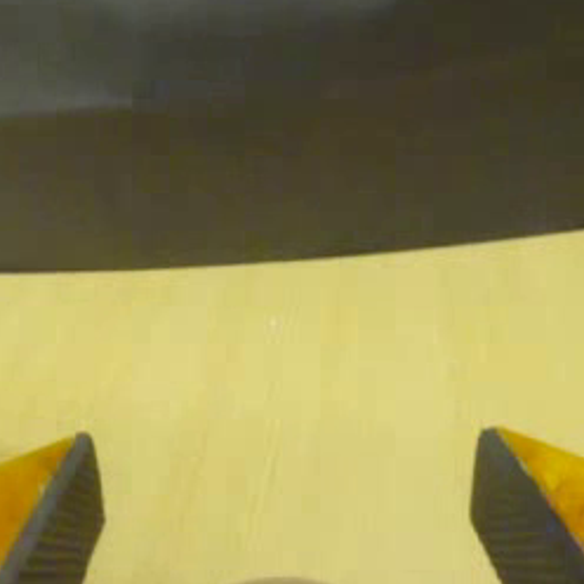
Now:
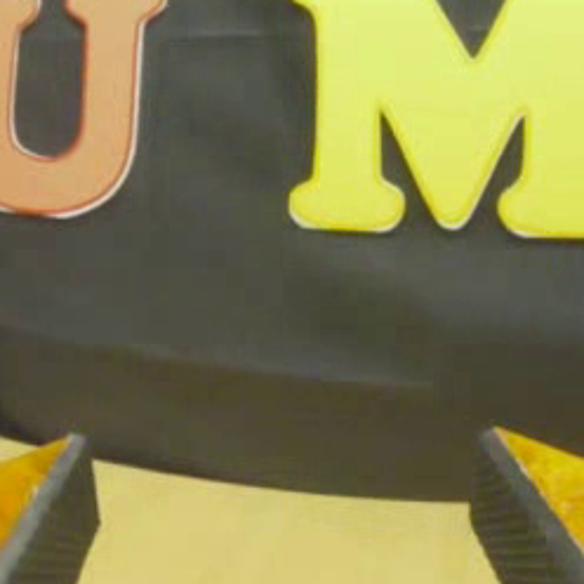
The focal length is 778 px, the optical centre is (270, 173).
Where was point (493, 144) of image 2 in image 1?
out of view
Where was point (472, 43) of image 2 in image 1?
out of view
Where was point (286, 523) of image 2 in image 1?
[23, 292]
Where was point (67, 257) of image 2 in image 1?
out of view
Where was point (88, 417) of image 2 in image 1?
out of view
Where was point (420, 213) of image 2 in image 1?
out of view
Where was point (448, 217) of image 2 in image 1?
out of view
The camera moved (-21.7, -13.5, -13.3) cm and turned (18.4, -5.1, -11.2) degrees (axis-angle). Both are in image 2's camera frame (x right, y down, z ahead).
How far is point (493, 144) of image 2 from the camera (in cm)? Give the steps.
In image 1: out of view, so can't triangulate
Depth ≈ 73.2 cm
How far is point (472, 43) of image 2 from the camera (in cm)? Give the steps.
In image 1: out of view, so can't triangulate
Depth ≈ 73.9 cm
